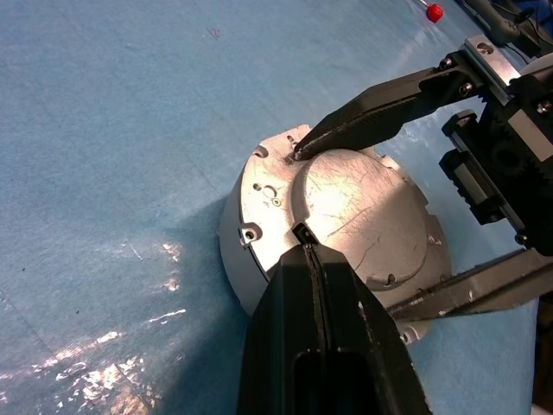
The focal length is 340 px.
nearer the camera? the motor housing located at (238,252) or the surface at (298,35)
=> The motor housing located at (238,252) is closer to the camera.
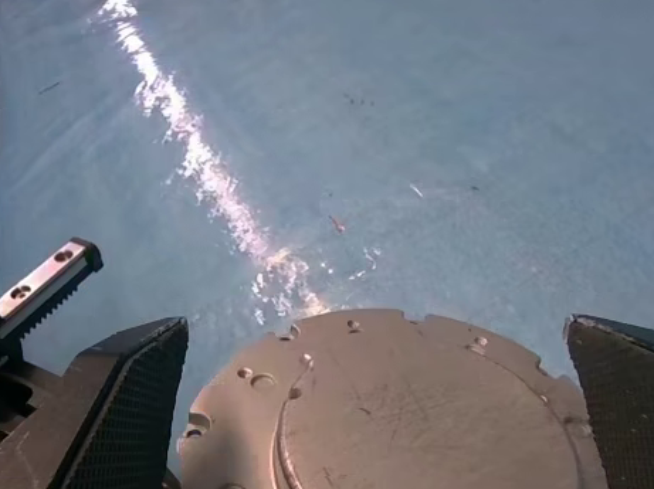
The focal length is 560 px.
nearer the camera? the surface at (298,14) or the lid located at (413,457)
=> The lid located at (413,457) is closer to the camera.
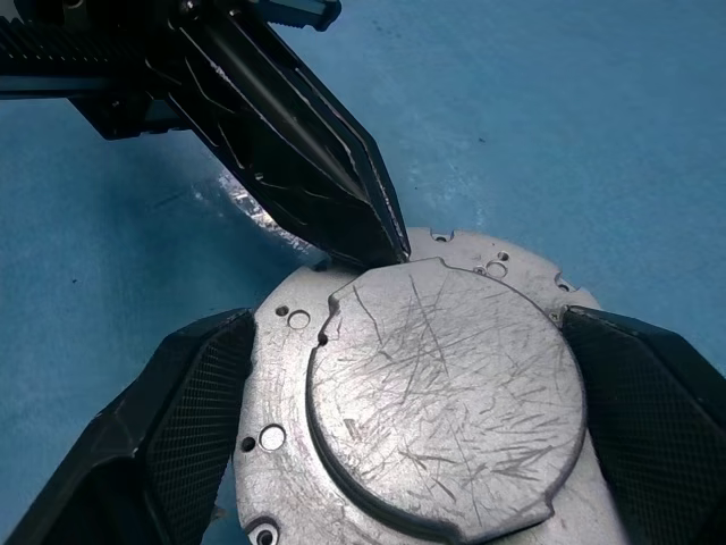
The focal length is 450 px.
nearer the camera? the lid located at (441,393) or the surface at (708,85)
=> The lid located at (441,393) is closer to the camera.
